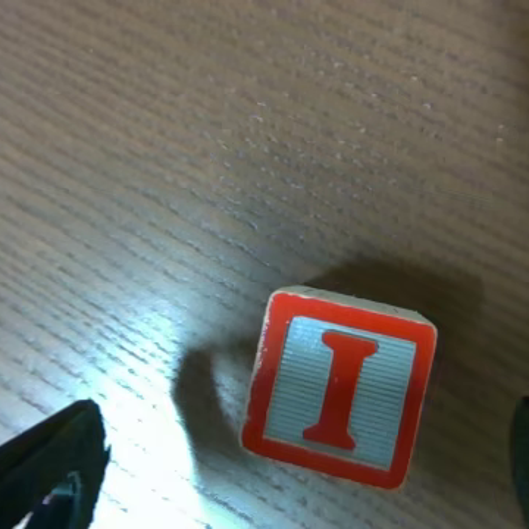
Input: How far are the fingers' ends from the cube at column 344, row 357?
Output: 22 mm
